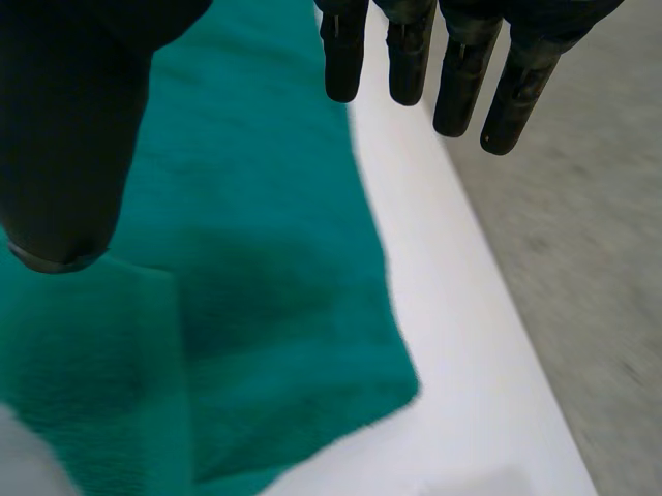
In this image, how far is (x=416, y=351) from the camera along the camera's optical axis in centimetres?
40.5

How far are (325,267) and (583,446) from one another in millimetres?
522

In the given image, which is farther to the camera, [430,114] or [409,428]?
[430,114]

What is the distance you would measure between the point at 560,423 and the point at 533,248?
258 mm

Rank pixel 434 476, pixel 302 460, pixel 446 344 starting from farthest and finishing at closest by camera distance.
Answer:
pixel 446 344 → pixel 434 476 → pixel 302 460

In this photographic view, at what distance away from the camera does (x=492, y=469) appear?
0.413 meters

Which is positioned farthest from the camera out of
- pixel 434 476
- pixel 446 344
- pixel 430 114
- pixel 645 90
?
pixel 430 114

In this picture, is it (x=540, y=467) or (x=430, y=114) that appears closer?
(x=540, y=467)

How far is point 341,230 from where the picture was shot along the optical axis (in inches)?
15.38

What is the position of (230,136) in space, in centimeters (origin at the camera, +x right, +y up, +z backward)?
(-8.3, 9.2, -34.9)

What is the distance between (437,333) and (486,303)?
16.8 centimetres

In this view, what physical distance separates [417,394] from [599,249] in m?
0.396

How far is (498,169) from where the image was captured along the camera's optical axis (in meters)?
0.667

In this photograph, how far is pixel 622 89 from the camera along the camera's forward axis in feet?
1.809

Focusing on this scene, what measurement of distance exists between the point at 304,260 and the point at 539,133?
483mm

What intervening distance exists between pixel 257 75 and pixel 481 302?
411 mm

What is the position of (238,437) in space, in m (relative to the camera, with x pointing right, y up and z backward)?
(-0.052, -0.113, -0.237)

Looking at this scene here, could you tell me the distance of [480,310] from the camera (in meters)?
0.552

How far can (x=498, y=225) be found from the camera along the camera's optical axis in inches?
26.29

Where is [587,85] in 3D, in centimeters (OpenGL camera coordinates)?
(37.2, 22.9, -57.8)

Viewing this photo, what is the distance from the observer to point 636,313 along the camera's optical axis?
1.783ft

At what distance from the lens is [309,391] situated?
11.07 inches
